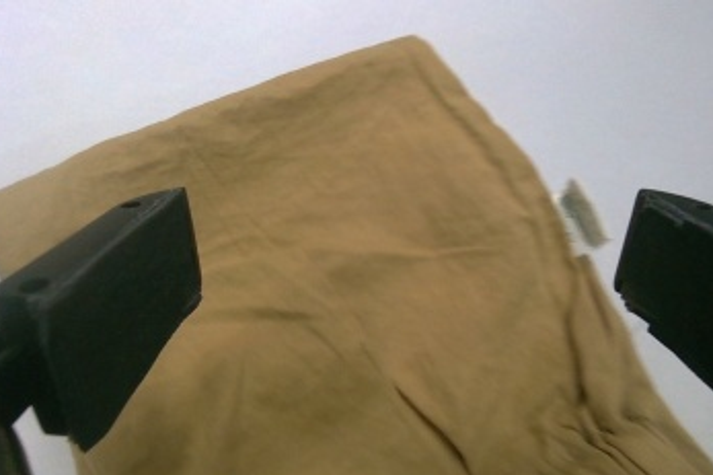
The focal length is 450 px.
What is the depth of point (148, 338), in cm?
7.5
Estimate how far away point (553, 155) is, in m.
0.213
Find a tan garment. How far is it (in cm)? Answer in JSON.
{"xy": [352, 309], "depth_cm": 14.1}
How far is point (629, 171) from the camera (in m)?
0.216
